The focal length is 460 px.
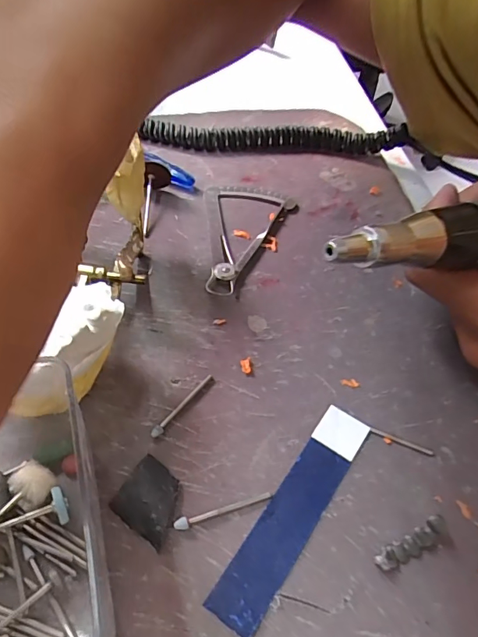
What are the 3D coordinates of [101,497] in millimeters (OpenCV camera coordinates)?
(-59, 76, 188)

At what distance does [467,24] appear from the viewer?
231 millimetres

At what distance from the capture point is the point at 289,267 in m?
0.278

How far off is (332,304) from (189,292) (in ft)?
0.264

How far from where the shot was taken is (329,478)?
7.84 inches

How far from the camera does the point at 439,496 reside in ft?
0.647

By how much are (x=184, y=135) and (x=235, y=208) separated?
7.8 centimetres

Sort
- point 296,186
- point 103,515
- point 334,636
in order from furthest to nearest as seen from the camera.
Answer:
point 296,186, point 103,515, point 334,636

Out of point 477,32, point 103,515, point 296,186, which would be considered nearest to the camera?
point 103,515

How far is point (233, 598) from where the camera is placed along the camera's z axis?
167 millimetres

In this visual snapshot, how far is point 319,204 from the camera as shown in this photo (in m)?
0.315

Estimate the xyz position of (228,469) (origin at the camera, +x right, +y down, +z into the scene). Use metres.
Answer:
(-0.005, 0.067, 0.199)

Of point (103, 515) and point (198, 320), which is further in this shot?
point (198, 320)

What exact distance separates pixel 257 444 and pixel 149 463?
4.9 cm

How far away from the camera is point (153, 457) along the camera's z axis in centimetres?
19.9

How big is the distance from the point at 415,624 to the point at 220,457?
9.7cm

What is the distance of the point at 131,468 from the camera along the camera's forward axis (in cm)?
19.7

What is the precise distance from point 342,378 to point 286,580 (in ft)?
0.320

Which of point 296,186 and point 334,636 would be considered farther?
point 296,186

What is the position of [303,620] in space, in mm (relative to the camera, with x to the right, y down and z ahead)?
(24, 113, 165)

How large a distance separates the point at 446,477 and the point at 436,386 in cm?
4.6

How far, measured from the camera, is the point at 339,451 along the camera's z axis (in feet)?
0.682

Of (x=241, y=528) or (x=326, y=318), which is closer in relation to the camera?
(x=241, y=528)
